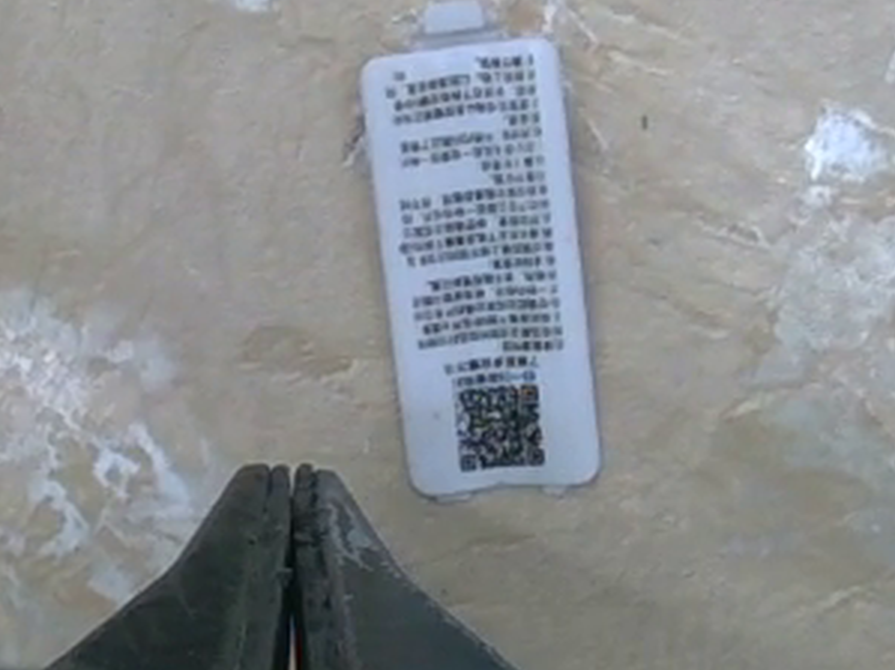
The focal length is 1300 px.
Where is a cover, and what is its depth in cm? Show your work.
Location: (480, 267)
Opposite edges: (455, 38), (504, 487)
Size in the image = √((504 − 455)² + (487 − 38)²) = 452 px
True size ≈ 5.7 cm
Distance from the camera = focal length × true size ÷ size in the image = 1300 × 5.7 ÷ 452 = 16.4 cm
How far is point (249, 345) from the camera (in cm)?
17.1
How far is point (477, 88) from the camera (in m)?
0.16
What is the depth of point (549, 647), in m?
0.17
